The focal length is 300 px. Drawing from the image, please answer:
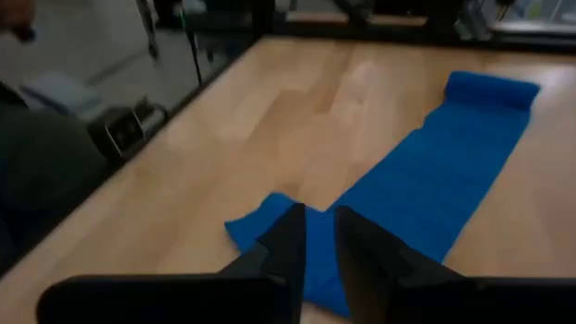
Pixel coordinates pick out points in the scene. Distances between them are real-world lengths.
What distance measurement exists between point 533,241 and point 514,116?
20.5cm

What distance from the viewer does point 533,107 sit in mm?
394

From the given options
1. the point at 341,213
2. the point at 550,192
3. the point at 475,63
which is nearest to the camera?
the point at 341,213

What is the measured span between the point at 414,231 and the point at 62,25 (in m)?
4.447

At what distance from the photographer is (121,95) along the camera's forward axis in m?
2.097

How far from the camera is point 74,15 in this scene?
3.693m

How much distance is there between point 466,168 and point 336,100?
195mm

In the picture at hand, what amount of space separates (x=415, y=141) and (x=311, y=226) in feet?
0.577

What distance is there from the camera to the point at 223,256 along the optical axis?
0.245 metres

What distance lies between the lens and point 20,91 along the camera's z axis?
80.0 cm

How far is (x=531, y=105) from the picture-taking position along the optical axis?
0.397 metres

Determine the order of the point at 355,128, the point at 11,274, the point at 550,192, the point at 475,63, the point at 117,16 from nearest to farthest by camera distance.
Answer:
1. the point at 11,274
2. the point at 550,192
3. the point at 355,128
4. the point at 475,63
5. the point at 117,16

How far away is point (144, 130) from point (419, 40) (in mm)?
515

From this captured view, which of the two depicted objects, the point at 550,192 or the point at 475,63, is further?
the point at 475,63

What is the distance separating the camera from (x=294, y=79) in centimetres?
48.8

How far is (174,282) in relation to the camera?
0.035 meters

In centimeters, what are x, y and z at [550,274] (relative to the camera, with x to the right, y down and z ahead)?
(19.7, 8.5, 21.9)

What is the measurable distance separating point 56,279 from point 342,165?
0.274m

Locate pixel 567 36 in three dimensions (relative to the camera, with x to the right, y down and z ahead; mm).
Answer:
(510, -229, 536)

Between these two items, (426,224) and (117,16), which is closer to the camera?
(426,224)

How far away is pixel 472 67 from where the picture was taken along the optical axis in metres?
0.494

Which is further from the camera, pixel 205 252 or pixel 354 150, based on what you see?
pixel 354 150

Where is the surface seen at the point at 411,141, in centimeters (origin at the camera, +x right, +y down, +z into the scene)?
(14.5, -2.4, 35.0)
